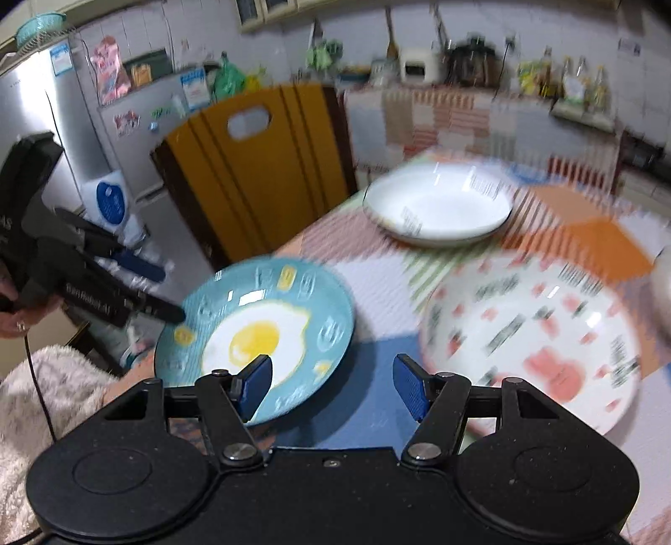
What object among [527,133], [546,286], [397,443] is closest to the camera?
[397,443]

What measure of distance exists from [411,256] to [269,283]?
0.548ft

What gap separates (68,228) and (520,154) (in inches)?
54.93

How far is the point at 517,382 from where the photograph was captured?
0.09 metres

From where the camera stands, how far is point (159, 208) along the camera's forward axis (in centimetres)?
110.9

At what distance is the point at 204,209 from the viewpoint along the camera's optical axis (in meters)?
0.52

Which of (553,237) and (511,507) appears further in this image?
(553,237)

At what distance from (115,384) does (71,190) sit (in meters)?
1.40

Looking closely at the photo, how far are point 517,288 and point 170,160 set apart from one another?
1.770 feet

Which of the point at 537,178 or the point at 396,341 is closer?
the point at 396,341

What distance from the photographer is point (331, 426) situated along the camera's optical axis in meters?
0.23

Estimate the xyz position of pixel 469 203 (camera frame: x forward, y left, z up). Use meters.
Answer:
(0.411, -0.201, 0.130)

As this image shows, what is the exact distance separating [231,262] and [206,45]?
214.2 centimetres

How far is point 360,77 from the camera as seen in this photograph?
1.53 metres

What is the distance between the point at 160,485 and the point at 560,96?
1.69 m

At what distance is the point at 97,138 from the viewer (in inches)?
42.03

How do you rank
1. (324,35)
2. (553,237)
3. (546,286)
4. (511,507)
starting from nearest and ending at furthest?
1. (511,507)
2. (546,286)
3. (553,237)
4. (324,35)

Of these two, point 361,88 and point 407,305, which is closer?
point 407,305

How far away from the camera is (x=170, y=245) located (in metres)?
1.22

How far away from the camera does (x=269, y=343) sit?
29.1 cm

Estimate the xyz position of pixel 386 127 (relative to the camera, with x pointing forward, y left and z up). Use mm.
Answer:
(1411, -276, 832)

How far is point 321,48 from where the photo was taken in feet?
5.25

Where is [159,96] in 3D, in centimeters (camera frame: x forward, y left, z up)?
(87.9, 64.8, 74.2)
